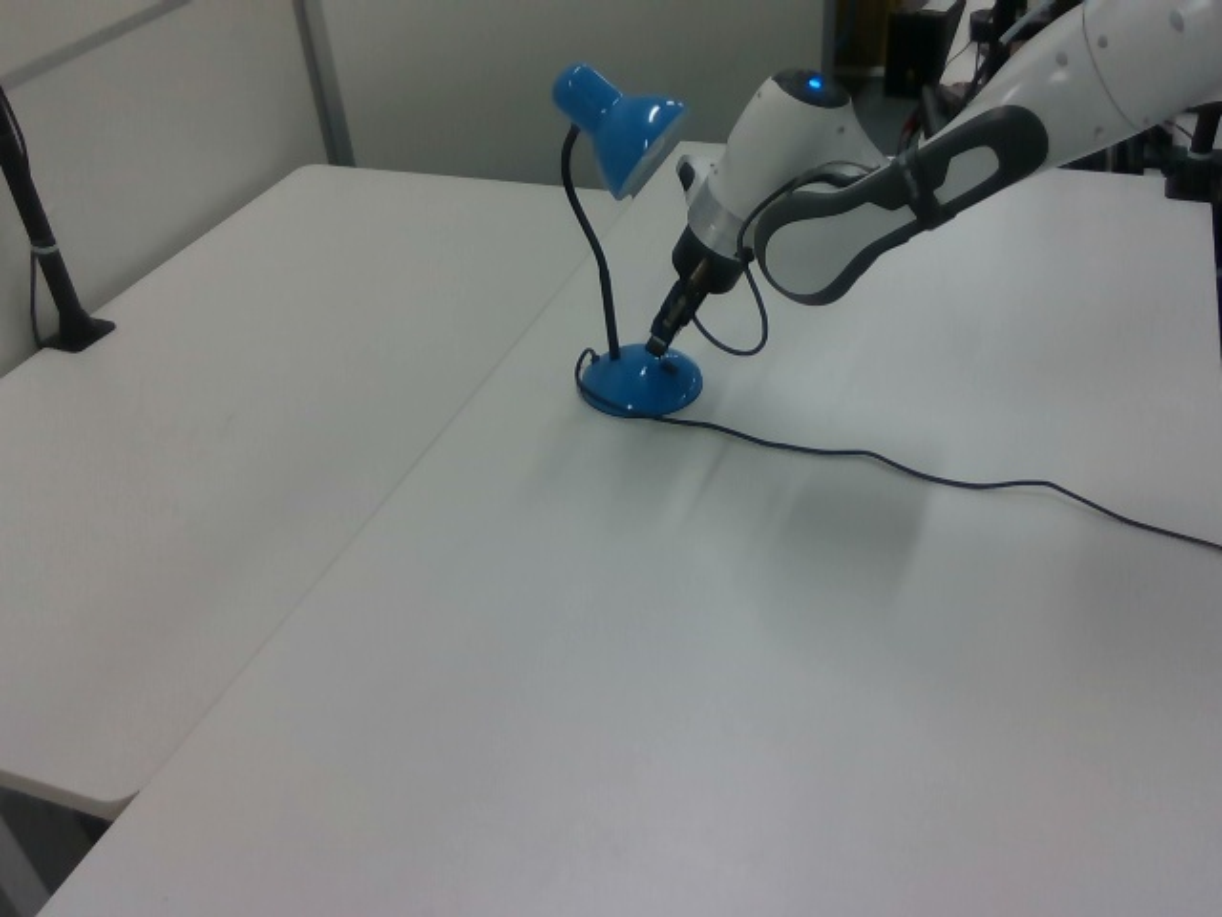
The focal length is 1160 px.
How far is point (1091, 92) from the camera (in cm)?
86.5
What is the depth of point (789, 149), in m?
1.033
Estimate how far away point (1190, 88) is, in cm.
84.5
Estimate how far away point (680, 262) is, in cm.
116.6
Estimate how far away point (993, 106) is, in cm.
88.7
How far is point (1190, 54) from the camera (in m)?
0.825
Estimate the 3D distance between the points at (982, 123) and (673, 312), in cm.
38.5
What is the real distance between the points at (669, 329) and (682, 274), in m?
0.058
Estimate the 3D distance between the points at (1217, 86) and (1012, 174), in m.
0.150
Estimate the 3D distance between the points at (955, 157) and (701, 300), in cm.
35.3
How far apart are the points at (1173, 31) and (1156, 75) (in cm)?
3.1
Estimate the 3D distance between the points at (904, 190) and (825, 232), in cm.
7.2
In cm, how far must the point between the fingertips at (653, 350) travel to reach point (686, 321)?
7.6
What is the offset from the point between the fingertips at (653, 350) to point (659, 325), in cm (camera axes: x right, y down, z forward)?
0.2, -1.6, -10.2
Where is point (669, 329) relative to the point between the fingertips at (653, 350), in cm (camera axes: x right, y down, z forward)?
1.2, -1.2, -10.4
